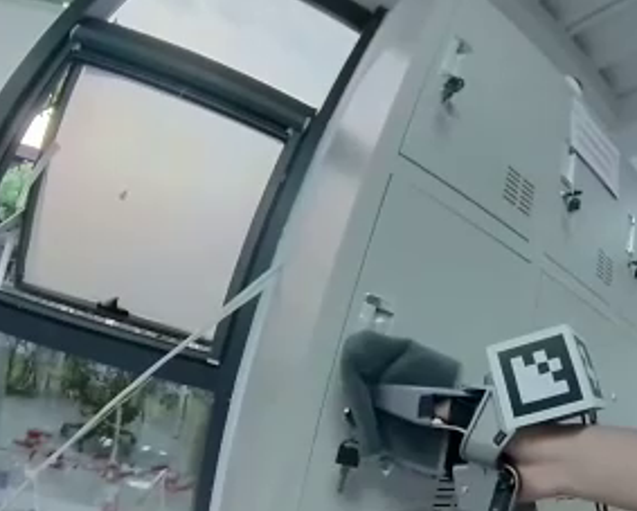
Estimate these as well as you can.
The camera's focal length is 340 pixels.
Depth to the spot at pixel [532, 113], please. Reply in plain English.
The range from the camera to the spot at pixel [532, 113] is 53.2 cm.
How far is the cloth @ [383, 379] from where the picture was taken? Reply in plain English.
The distance from the camera to the cloth @ [383, 379] is 30.0 cm.
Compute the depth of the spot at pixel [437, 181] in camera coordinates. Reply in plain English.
The distance between the camera and the spot at pixel [437, 181] comes out to 42.6 cm.
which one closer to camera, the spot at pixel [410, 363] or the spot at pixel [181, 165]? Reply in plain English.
Between the spot at pixel [410, 363] and the spot at pixel [181, 165], the one closer to the camera is the spot at pixel [410, 363].
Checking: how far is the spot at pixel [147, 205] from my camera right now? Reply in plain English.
Looking through the camera, the spot at pixel [147, 205] is about 111.1 cm away.
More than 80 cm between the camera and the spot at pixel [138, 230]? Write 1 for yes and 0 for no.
1
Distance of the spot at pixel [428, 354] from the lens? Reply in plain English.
The range from the camera to the spot at pixel [428, 354] is 30.0 cm.
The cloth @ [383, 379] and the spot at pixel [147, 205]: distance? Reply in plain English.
Measured point to point, the cloth @ [383, 379] and the spot at pixel [147, 205] are 104.4 cm apart.
